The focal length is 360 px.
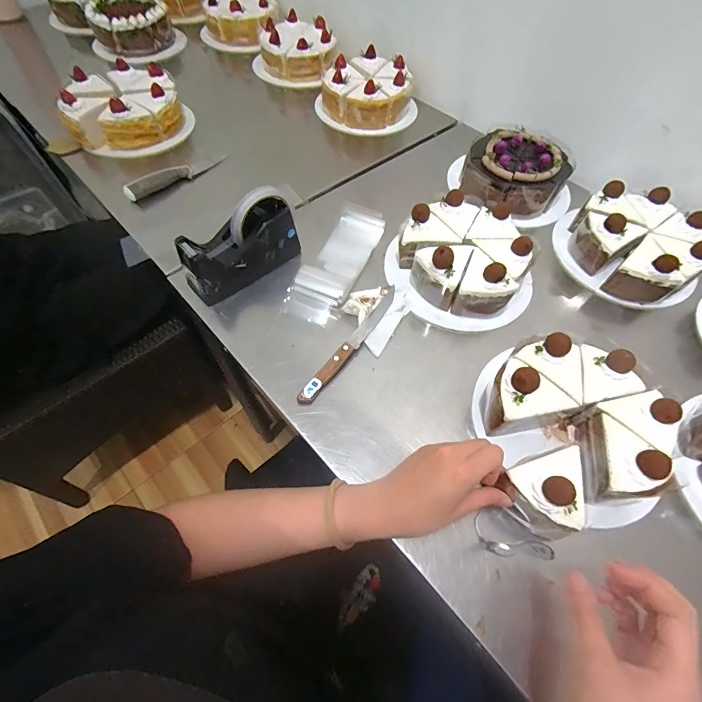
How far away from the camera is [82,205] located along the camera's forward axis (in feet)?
3.833

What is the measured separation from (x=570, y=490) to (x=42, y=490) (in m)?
1.045

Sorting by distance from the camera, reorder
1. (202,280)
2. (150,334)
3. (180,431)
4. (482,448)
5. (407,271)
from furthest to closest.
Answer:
(180,431) → (150,334) → (407,271) → (202,280) → (482,448)

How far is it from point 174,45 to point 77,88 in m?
0.342

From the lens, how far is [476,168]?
56.2 cm

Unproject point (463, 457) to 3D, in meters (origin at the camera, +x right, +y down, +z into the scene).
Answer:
(0.100, 0.095, 0.317)

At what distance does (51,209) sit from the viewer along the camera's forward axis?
113.7 centimetres

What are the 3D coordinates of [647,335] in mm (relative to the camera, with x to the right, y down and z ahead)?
(442, -23, 532)

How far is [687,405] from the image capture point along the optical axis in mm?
425

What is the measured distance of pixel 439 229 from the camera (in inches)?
19.26

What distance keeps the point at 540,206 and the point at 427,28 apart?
467mm

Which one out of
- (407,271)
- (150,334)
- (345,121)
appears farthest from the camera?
(150,334)

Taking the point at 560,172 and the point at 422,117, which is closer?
the point at 560,172

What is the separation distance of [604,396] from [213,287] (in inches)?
18.52

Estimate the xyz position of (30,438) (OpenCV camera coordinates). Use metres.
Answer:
(-0.649, 0.178, 0.723)

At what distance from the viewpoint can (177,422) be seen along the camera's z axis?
41.37 inches

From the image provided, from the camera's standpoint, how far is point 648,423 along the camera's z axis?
35.8 centimetres

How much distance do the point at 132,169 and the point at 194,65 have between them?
0.486 m

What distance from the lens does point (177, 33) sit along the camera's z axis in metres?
0.845

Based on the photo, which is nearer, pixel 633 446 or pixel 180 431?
pixel 633 446

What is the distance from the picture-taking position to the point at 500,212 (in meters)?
0.559

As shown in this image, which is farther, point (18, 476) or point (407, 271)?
point (18, 476)

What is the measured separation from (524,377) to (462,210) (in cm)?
26.9
